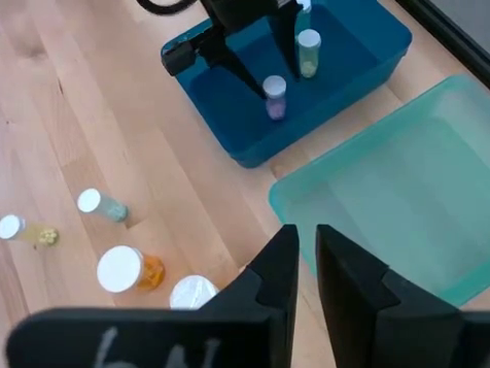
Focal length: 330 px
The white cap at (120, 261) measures 0.044 metres across.
